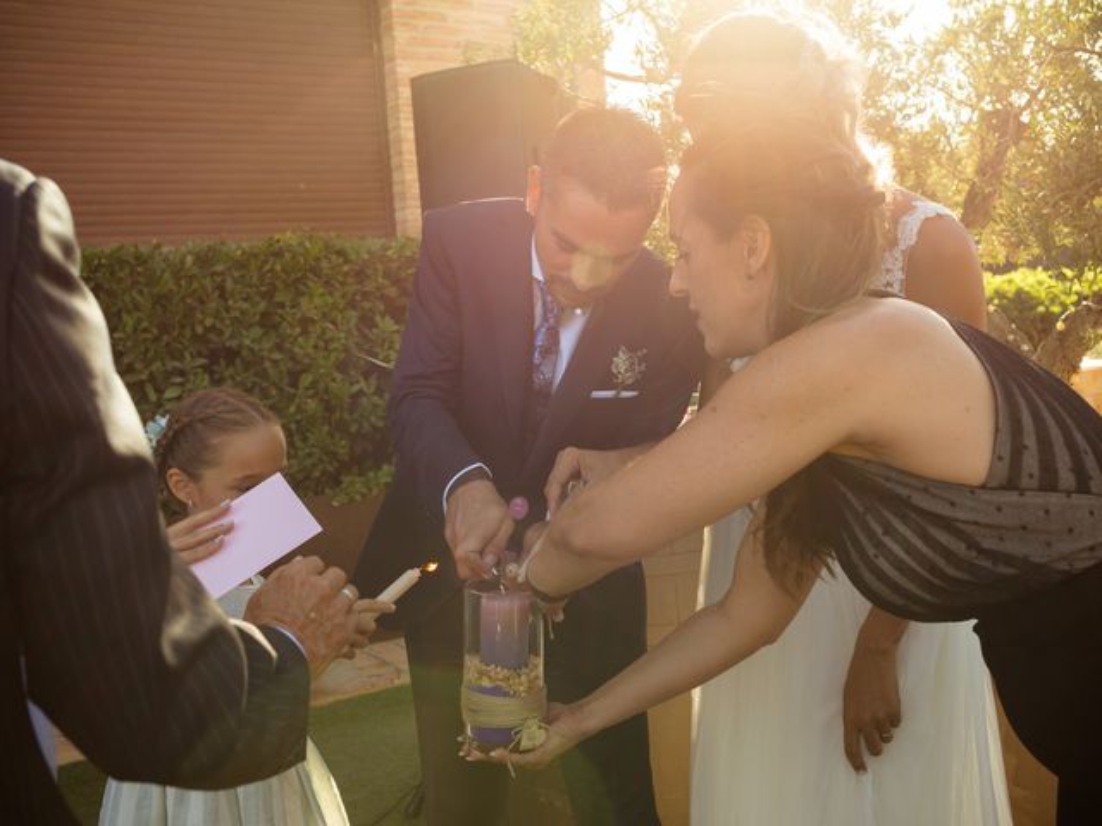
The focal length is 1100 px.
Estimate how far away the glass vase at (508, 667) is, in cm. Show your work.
Opposite edges: (501, 581), (500, 750)
Actual size ≈ 35.2 cm
Size in the image = √((501 − 500)² + (750 − 581)²) = 169 px
Distance from the camera = focal length × actual size ÷ size in the image = 1100 × 35.2 ÷ 169 = 229.1 cm
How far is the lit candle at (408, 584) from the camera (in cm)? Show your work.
Opposite edges: (381, 602), (432, 561)
Actual size ≈ 12.8 cm
Size in the image = √((432 − 381)² + (602 − 561)²) = 65 px
Distance from the camera = focal length × actual size ÷ size in the image = 1100 × 12.8 ÷ 65 = 216.6 cm
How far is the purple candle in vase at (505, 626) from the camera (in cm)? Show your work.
Opposite edges: (508, 592), (508, 669)
Actual size ≈ 16.2 cm
Size in the image = 669 − 592 = 77 px
Distance from the camera = focal length × actual size ÷ size in the image = 1100 × 16.2 ÷ 77 = 231.4 cm
